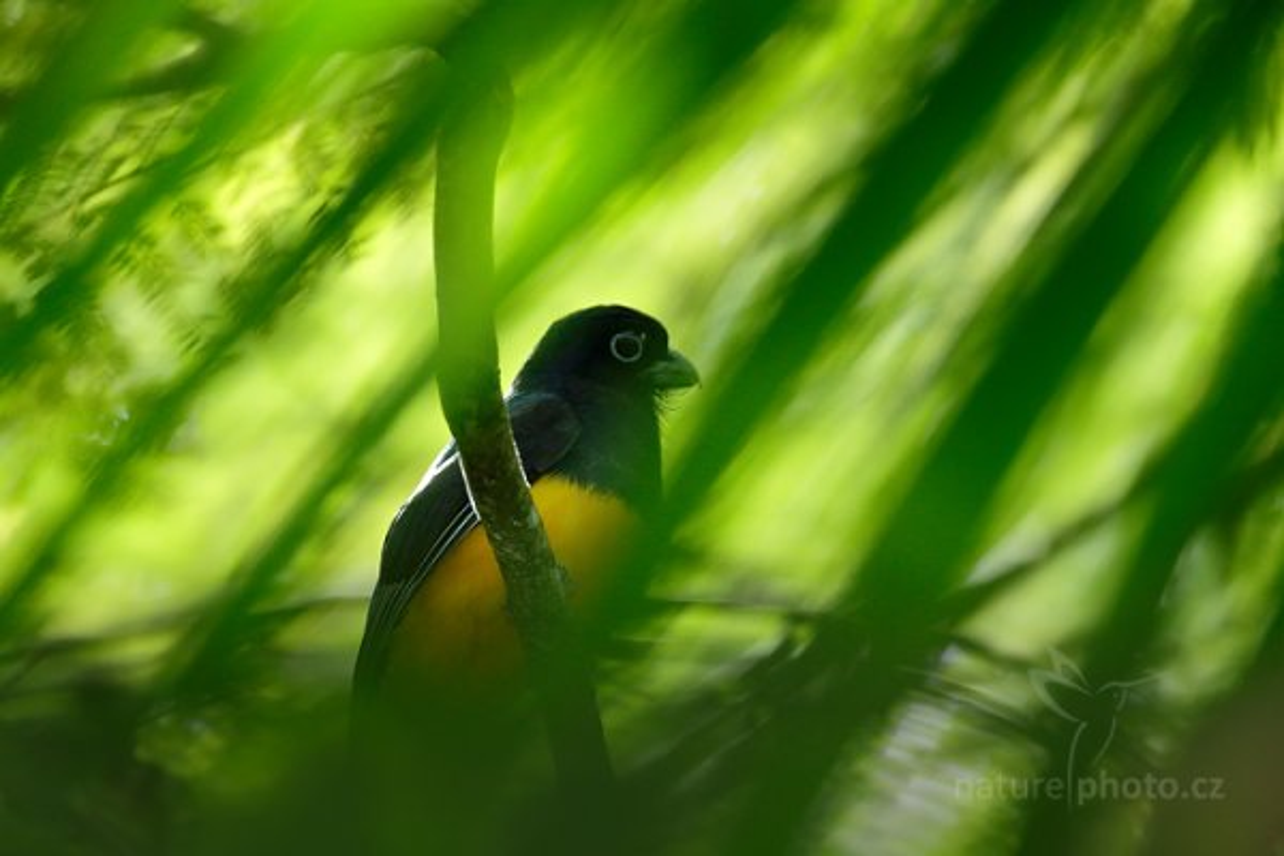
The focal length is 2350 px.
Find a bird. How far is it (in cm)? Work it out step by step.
Position in the image: (572, 495)
Edges: (379, 696), (662, 328)
Size in pixels = √((662 − 379)² + (696 − 328)²) = 464 px
Physical size ≈ 13.5 cm
Depth = focal length × physical size ÷ size in pixels = 2350 × 13.5 ÷ 464 = 68.4 cm
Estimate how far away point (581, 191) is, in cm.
26.8
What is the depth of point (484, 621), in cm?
68.5
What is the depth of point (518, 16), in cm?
26.7
